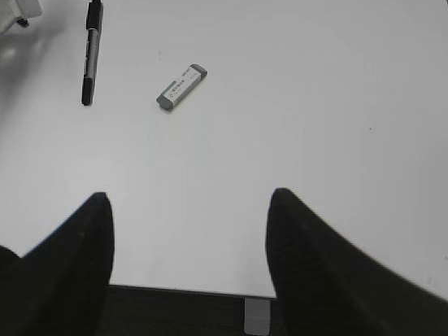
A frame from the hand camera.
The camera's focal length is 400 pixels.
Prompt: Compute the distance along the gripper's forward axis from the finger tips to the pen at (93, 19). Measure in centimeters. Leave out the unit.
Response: 34.6

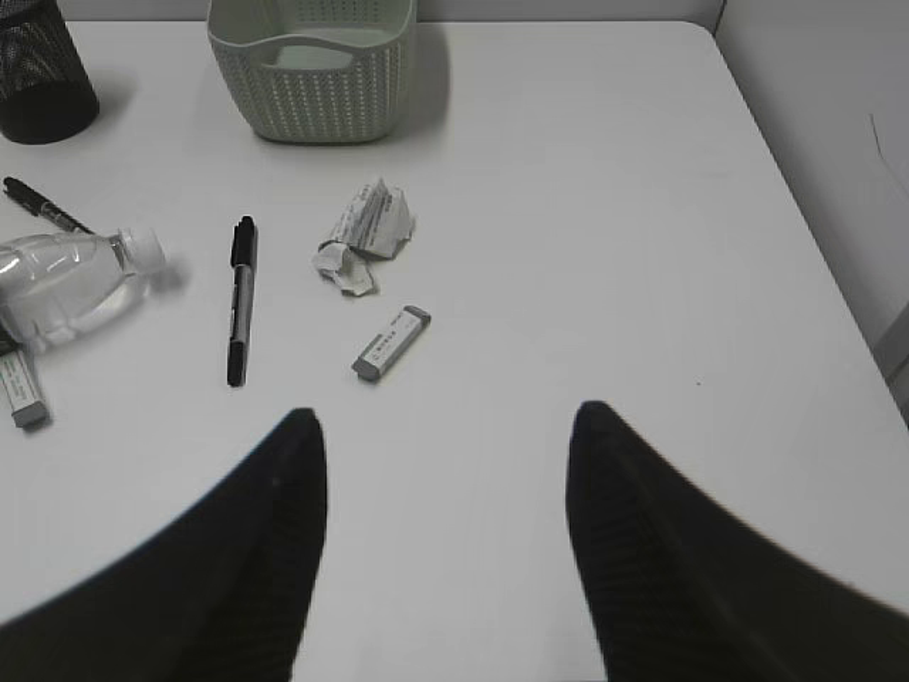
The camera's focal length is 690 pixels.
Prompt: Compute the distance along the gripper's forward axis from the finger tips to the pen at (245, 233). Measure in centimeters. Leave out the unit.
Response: 36.2

